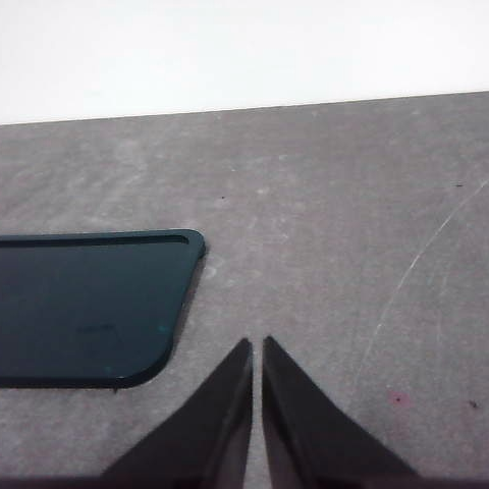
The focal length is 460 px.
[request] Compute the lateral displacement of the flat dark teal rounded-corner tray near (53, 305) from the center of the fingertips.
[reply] 147mm to the left.
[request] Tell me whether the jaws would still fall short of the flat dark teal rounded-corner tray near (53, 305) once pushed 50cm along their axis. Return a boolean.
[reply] False
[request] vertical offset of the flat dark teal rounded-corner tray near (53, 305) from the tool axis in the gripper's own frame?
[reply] 92mm down.
